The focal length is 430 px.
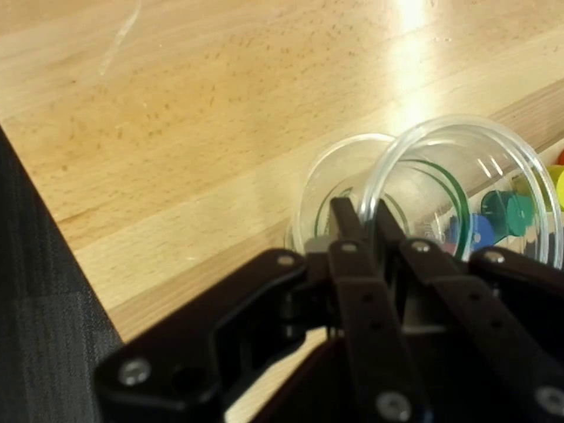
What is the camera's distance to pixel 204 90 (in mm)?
287

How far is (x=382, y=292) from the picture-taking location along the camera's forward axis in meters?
0.097

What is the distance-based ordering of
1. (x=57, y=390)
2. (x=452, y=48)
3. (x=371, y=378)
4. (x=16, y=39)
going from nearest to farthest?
(x=371, y=378), (x=16, y=39), (x=452, y=48), (x=57, y=390)

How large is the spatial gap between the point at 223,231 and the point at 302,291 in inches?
7.29

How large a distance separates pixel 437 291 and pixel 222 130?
0.220m

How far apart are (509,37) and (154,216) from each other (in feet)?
1.035

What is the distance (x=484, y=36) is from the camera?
34.5 cm

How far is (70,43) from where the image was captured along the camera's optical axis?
0.872ft

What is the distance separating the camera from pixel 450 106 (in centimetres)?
33.9

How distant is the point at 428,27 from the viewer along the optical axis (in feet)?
1.088

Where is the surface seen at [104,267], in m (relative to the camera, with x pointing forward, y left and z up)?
(0.273, 0.111, -0.035)

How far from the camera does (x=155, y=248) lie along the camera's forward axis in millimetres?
282

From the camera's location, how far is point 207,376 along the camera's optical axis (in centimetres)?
7.8

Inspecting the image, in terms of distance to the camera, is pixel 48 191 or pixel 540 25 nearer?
pixel 48 191

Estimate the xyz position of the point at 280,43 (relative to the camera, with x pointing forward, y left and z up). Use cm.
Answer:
(30.0, 0.1, 11.6)

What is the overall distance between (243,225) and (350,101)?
4.74 inches

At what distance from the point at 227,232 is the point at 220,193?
0.027m

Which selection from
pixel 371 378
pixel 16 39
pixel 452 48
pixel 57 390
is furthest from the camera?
pixel 57 390

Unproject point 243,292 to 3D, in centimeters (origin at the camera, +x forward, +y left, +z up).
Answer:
(10.3, 0.9, -1.9)

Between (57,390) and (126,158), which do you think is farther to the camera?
(57,390)

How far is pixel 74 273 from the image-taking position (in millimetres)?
1033

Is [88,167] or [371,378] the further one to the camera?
[88,167]

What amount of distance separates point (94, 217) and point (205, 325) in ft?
0.680
